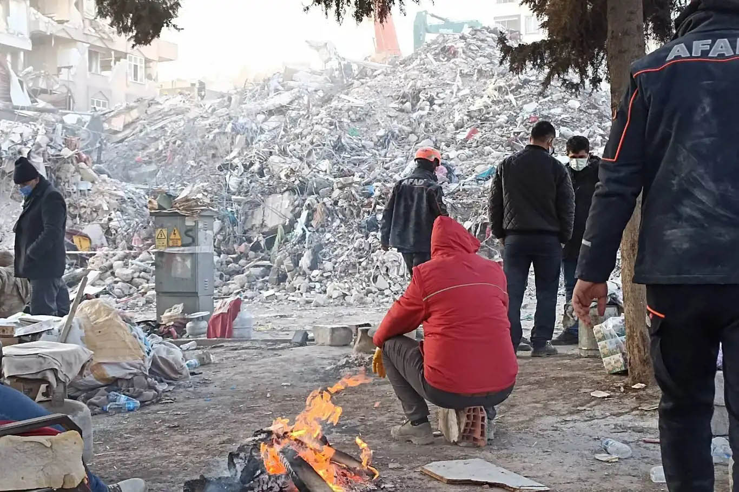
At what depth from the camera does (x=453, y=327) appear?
13.0 ft

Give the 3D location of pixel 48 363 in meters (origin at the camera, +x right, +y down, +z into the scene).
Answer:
(-1.72, 0.63, 3.94)

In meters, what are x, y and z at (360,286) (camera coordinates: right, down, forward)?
(-0.17, 0.80, 14.35)

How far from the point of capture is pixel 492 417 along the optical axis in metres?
4.46

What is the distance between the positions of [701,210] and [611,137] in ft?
1.40

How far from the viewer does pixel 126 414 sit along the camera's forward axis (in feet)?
18.0

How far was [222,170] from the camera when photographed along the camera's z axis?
67.6 ft

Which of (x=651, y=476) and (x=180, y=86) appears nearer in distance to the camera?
(x=651, y=476)

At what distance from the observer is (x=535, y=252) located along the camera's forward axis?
22.4ft

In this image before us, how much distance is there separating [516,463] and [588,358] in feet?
10.1

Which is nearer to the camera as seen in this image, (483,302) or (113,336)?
(483,302)

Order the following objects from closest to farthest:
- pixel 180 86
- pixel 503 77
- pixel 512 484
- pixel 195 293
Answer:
pixel 512 484, pixel 195 293, pixel 503 77, pixel 180 86

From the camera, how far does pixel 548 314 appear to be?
7027mm

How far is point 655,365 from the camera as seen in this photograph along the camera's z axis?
248 centimetres

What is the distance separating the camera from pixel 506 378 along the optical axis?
409cm

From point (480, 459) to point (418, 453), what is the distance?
409mm

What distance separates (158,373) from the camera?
6.48 metres

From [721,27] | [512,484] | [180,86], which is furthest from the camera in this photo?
[180,86]

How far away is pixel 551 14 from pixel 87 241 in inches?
530

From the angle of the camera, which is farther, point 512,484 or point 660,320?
point 512,484

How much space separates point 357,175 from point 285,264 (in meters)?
3.69

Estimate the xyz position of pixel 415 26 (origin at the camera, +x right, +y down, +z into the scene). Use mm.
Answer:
(2110, -10127, 33906)

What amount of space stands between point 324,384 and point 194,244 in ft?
14.2
